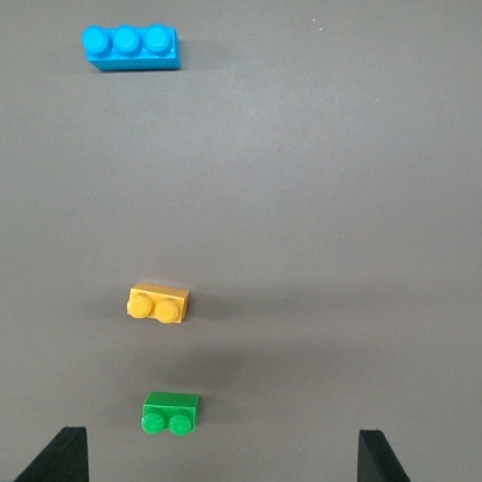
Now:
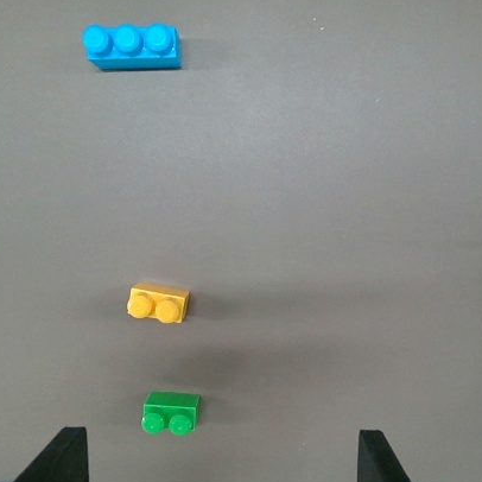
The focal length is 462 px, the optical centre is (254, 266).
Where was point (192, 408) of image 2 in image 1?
[192, 409]
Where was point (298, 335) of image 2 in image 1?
[297, 335]
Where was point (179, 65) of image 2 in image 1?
[179, 66]
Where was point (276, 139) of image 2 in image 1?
[275, 140]
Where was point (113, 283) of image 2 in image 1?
[112, 283]
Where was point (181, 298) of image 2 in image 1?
[180, 298]
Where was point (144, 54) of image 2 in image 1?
[143, 54]
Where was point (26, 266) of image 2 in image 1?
[26, 267]
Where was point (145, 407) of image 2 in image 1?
[145, 408]
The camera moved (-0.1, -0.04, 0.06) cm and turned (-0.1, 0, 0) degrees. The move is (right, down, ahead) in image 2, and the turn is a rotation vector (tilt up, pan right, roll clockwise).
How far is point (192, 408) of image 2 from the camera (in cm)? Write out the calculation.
In image 1: (192, 409)
Lens distortion: small
Without the rotation = (192, 409) rotated by (0.1, 0, 0) degrees = (192, 408)
Parallax in x = 192 − 192 = 0 px, too small to triangulate
Estimated depth ≈ 55.0 cm
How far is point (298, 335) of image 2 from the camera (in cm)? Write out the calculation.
In image 1: (297, 335)
Lens distortion: small
Without the rotation = (297, 335) rotated by (0.1, 0, 0) degrees = (297, 334)
Parallax in x = 297 − 298 = -1 px, too small to triangulate
Estimated depth ≈ 57.3 cm
